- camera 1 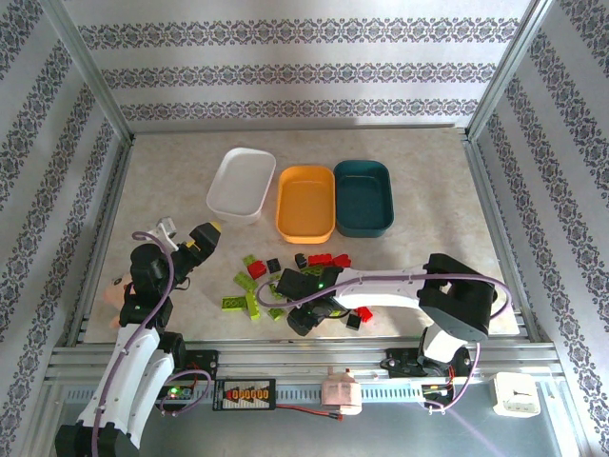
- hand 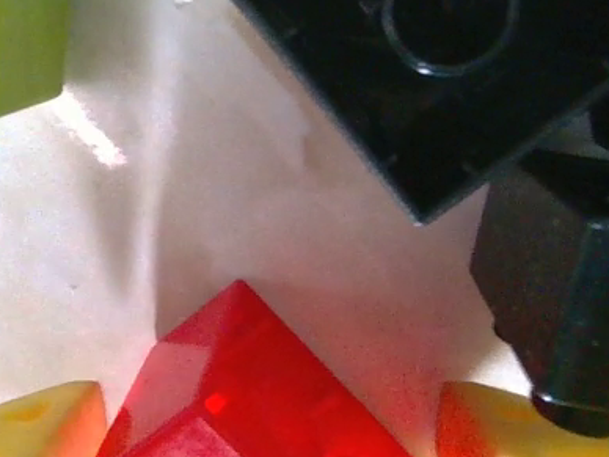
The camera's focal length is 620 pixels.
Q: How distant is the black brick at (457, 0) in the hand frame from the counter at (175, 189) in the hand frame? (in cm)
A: 4.7 cm
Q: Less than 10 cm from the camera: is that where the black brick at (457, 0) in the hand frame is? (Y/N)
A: Y
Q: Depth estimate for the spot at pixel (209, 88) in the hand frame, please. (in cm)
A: 8.3 cm
